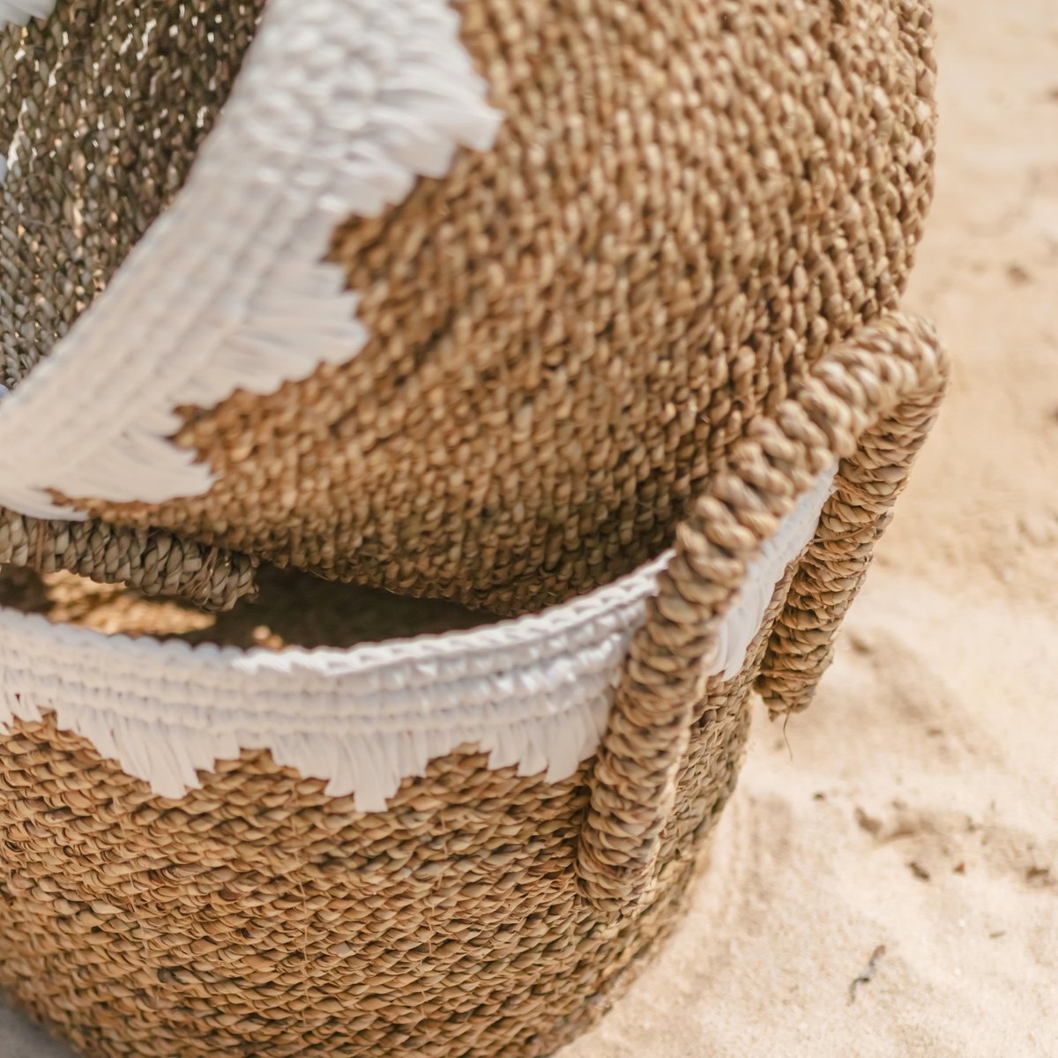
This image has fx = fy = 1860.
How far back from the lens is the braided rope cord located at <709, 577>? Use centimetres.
51.2 centimetres
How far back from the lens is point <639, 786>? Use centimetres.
53.9 centimetres
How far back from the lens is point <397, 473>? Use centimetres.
53.4 centimetres
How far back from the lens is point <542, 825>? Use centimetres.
58.0 centimetres
